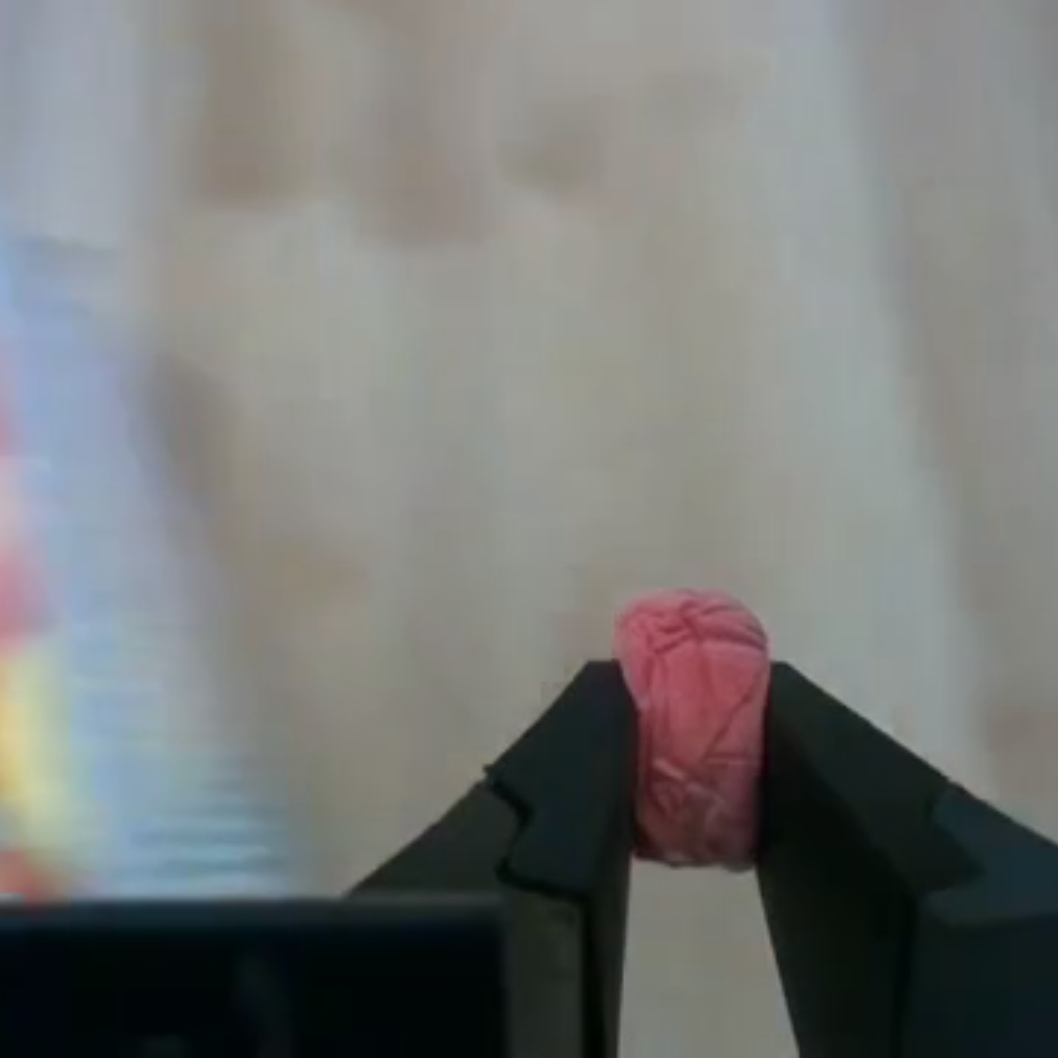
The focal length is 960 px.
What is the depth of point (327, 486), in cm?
28.5
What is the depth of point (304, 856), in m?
0.253
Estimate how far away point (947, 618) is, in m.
0.258
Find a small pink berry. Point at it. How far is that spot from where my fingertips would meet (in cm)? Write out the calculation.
Where the fingertips would meet: at (685, 704), depth ≈ 11.0 cm
Small pink berry: at (695, 721), depth ≈ 9.2 cm
Forward = object depth − fingertip depth = 9.2 − 11.0 = -1.8 cm
Right of the fingertips ≈ -0.1 cm
Down from the fingertips ≈ -0.1 cm
Total distance = √(forward² + right² + down²) = √((-1.8)² + (-0.1)² + (-0.1)²) = 1.8 cm
